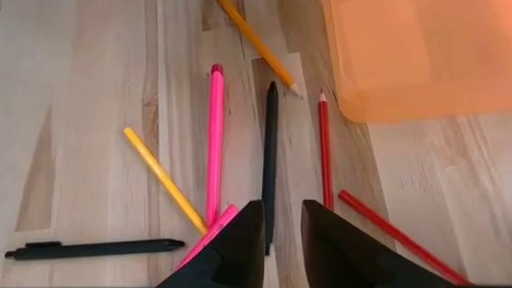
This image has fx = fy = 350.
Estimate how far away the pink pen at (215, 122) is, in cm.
30.4
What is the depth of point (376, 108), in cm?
27.7
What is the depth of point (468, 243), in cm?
25.6
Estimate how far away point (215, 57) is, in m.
0.335
